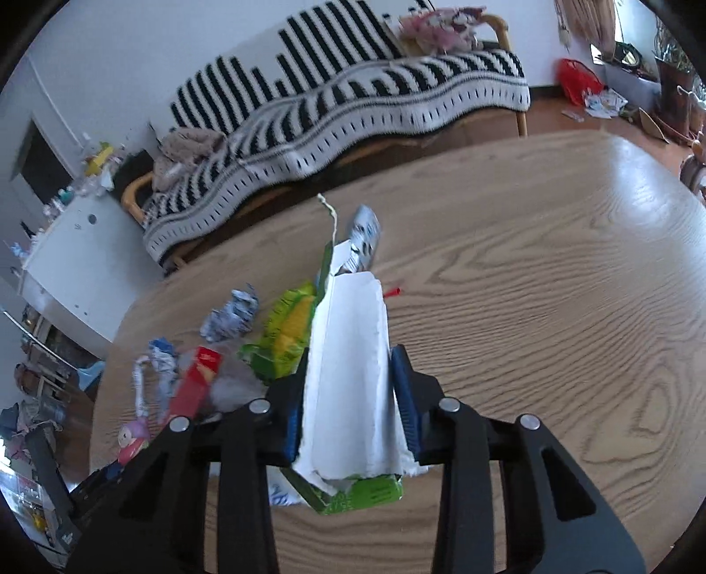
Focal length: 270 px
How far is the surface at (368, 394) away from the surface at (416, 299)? Around 6.0in
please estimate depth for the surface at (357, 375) Around 3.8in
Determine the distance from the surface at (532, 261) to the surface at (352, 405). Around 8.2in
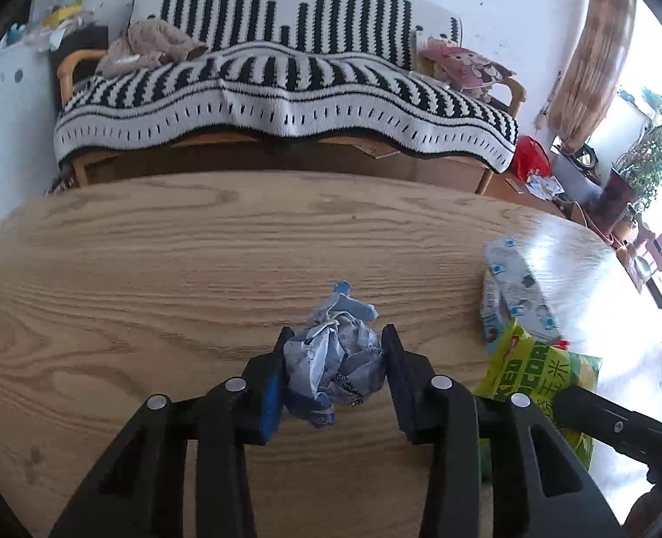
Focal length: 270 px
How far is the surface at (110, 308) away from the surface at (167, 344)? Around 2.3in
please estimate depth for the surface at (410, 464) Around 4.5in
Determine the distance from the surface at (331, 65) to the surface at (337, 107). Around 6.6in
